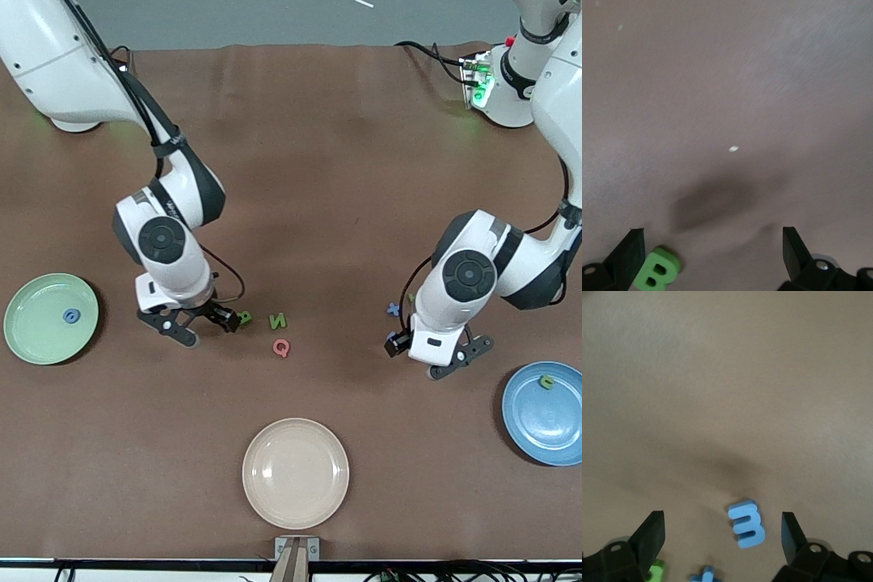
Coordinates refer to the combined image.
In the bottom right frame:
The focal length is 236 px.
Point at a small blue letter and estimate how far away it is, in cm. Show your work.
Pixel: (747, 524)
Endpoints: (740, 502), (754, 545)
Size in the image = sqrt((754 - 740)^2 + (545 - 502)^2) = 45 px
True size ≈ 3.8 cm
Distance = focal length * true size / size in the image = 236 * 3.8 / 45 = 19.9 cm
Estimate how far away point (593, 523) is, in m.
0.200
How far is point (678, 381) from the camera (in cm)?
18.1
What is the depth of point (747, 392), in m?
0.182
